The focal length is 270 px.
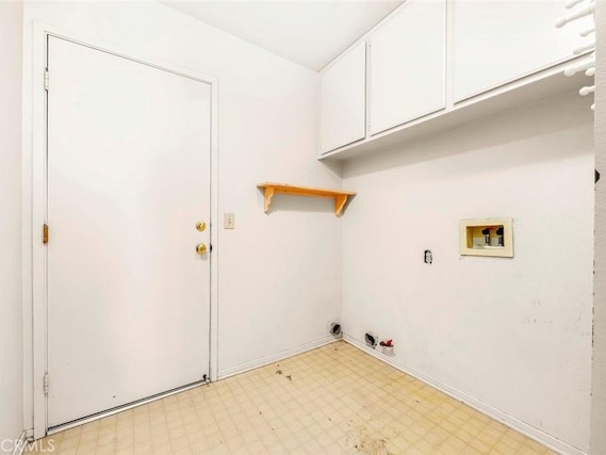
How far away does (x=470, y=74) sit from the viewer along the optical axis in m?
1.27

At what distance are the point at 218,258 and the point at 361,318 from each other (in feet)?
4.08

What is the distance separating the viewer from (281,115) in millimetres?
2038

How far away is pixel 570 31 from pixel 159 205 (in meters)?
1.99

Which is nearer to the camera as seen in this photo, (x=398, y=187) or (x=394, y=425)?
(x=394, y=425)

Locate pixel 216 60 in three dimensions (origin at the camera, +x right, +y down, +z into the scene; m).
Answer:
(-0.57, -1.10, 1.76)

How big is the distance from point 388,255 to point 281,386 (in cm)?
114

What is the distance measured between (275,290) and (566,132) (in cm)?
183

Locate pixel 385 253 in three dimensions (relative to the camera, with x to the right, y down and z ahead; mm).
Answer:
(609, 192, 2020)

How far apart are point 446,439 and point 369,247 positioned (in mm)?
1218

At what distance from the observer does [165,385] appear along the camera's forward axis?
1.58m

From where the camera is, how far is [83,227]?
1341 mm

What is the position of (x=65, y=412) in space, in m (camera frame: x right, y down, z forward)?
(-1.18, 0.92, 1.31)

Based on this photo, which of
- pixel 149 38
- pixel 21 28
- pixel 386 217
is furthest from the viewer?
pixel 386 217

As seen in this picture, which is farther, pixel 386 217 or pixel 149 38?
pixel 386 217

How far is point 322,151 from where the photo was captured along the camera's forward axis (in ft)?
7.21

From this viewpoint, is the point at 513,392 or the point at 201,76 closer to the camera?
the point at 513,392

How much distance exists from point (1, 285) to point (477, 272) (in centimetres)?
216

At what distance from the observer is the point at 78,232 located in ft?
4.37

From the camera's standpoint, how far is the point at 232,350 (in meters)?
1.81

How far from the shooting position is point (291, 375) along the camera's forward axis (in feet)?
5.94

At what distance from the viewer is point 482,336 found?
1.48 m

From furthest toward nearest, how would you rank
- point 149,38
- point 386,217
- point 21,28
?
1. point 386,217
2. point 149,38
3. point 21,28
